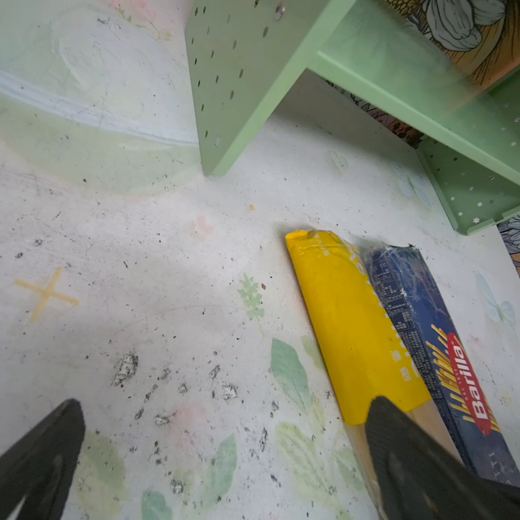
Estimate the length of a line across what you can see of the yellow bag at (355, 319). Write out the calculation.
Real size ~ 6.6 cm
Edge pixels: (315, 333), (384, 310)
Size in pixels = sqrt((384 - 315)**2 + (333 - 310)**2) = 73 px
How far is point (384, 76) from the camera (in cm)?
21.3
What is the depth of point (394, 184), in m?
0.46
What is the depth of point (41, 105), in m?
0.21
